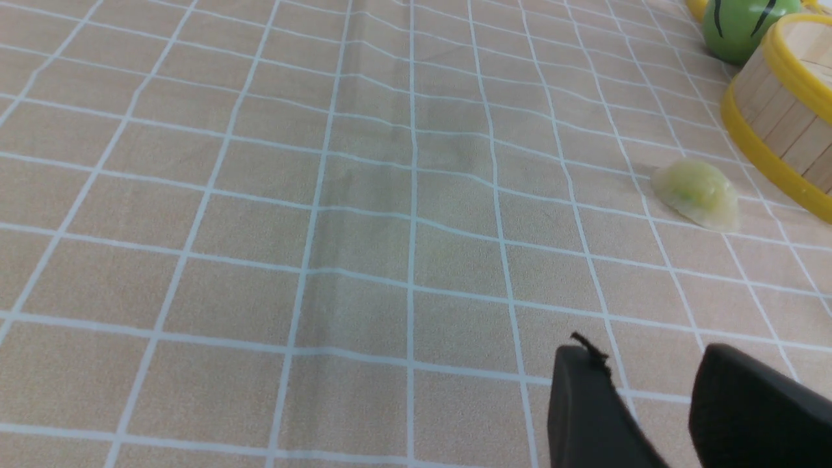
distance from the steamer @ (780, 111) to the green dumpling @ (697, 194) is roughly 12 cm
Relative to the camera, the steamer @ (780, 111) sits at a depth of 41 cm.
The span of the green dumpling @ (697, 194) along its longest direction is 5 cm.
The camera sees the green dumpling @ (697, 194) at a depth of 35 cm.
